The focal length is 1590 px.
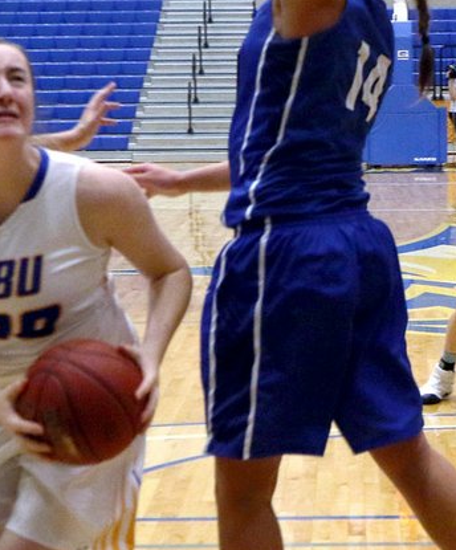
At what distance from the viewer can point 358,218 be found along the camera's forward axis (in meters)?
3.00

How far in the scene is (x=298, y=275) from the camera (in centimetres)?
289

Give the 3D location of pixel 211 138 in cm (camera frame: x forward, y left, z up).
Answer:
(2239, 24, 193)

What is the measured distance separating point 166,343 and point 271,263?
25cm

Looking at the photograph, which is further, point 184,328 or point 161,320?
point 184,328

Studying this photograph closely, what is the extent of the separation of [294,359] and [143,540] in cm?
204

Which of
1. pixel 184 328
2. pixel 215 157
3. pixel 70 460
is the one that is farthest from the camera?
pixel 215 157

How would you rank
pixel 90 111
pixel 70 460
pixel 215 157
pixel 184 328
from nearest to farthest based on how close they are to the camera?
pixel 70 460 < pixel 90 111 < pixel 184 328 < pixel 215 157

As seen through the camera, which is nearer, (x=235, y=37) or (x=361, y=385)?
(x=361, y=385)

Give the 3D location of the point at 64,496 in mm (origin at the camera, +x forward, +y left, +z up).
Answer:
(2777, 288, -390)

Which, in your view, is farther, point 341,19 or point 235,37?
point 235,37

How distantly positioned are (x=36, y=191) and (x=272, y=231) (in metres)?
0.44

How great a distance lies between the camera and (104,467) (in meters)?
2.83

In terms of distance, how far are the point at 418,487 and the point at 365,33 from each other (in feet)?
2.84

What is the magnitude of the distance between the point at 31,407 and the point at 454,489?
896 mm

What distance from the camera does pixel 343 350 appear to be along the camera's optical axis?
2931 mm

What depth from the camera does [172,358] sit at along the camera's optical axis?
8071 millimetres

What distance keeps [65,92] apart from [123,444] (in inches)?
832

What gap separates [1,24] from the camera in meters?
25.2

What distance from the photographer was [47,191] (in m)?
2.84

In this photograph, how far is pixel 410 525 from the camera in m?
4.96

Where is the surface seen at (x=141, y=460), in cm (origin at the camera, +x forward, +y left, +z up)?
(296, 16, -35)

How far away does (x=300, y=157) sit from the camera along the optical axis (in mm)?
2946
